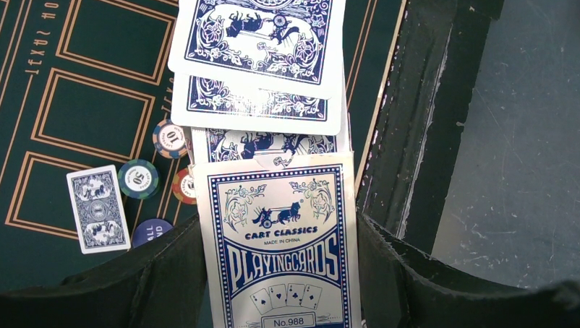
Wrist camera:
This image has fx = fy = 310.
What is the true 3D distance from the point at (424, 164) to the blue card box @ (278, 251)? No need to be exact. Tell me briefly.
Estimated: 0.31 m.
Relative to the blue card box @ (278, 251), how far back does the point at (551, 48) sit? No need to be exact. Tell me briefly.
0.27 m.
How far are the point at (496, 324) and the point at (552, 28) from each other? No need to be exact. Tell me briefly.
roughly 0.52 m
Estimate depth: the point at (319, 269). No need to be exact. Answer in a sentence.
The depth is 0.13 m.
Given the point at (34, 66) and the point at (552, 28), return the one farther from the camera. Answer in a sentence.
The point at (552, 28) is farther.
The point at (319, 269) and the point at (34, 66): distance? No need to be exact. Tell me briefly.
About 0.37 m.
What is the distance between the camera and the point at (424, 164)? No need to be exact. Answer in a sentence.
I'd estimate 0.38 m.
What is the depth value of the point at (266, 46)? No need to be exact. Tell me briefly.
Roughly 0.12 m.
